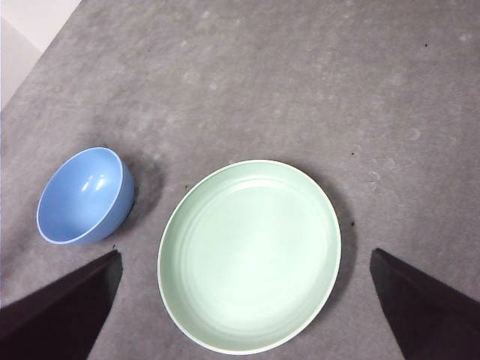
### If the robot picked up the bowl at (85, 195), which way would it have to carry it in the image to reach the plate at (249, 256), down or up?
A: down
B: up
A: down

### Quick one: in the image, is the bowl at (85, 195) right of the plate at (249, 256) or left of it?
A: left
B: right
A: left

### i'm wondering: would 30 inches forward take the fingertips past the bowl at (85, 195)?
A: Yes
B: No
A: Yes

